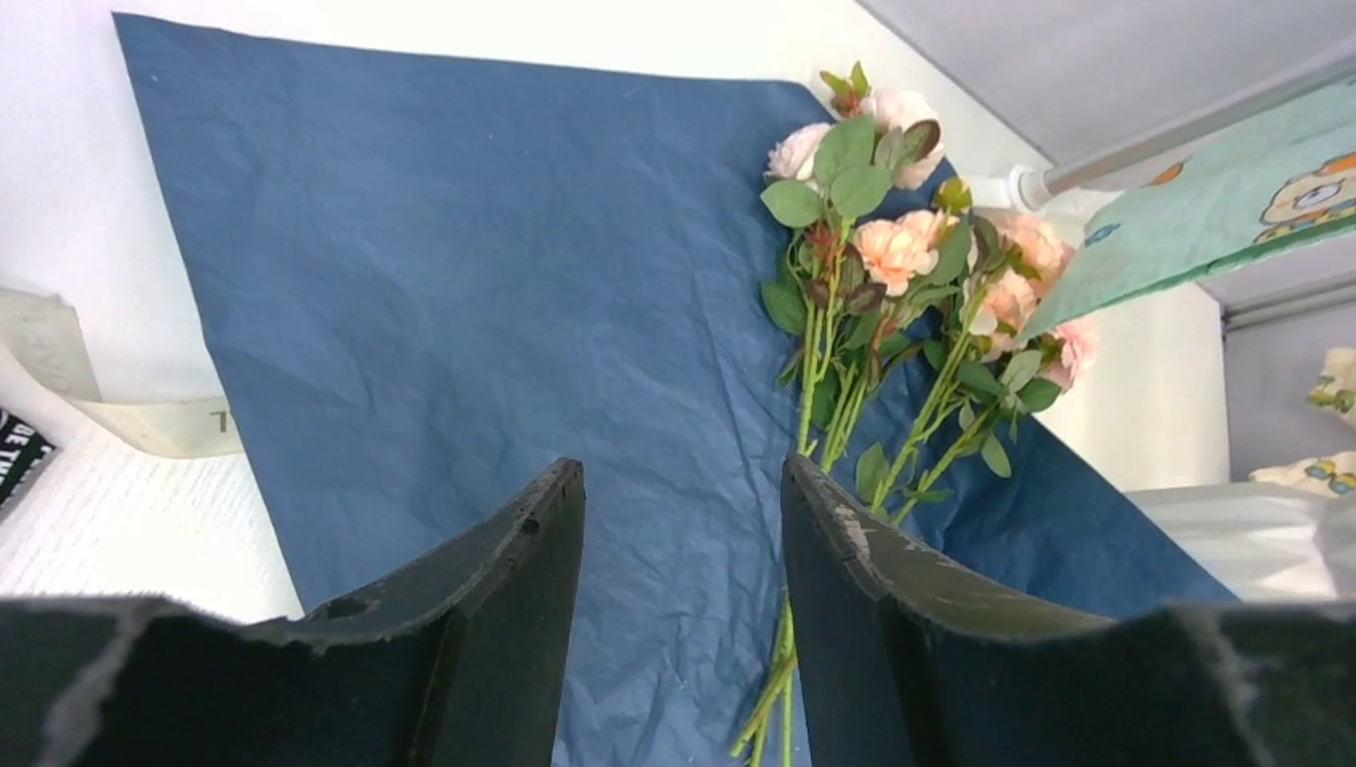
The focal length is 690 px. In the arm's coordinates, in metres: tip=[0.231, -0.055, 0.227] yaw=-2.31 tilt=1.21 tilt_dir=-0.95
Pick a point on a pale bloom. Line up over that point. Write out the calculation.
Pale bloom: pixel (896, 243)
Where the gripper would land: (459, 533)
Error right in the picture ≈ 0.263 m
Error up in the picture ≈ 0.199 m
Picture right, in the arm's axes = (cos(yaw), sin(yaw)) = (cos(-2.31), sin(-2.31)) = (-0.674, -0.739)
Picture up, in the arm's axes = (-sin(yaw), cos(yaw)) = (0.739, -0.674)
Move = error right × picture right + error up × picture up = 0.263 × (-0.674, -0.739) + 0.199 × (0.739, -0.674) = (-0.030, -0.328) m
Goal = tip + move = (0.231, -0.055) + (-0.030, -0.328) = (0.201, -0.383) m
Distance to move = √((-0.030)² + (-0.328)²) = 0.329 m
Lined up before the move (within 0.02 m)? 0.329 ≥ 0.02, so no
